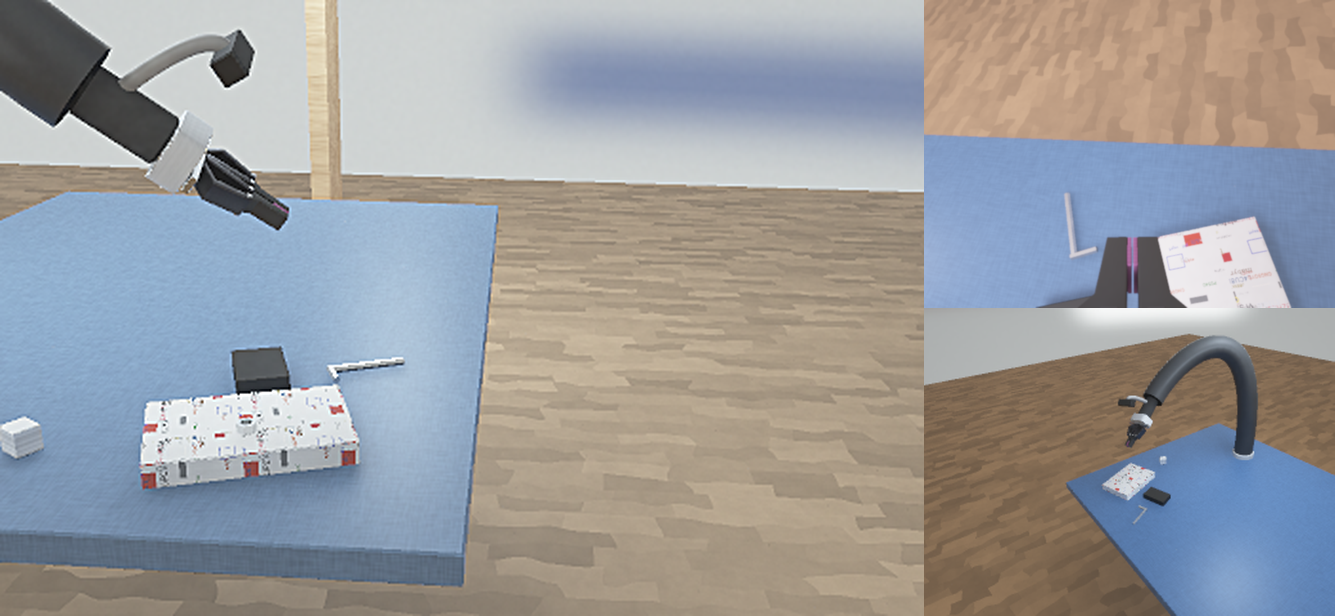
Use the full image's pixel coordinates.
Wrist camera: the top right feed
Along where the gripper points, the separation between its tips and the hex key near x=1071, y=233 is 179 mm.
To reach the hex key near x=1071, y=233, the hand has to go left.
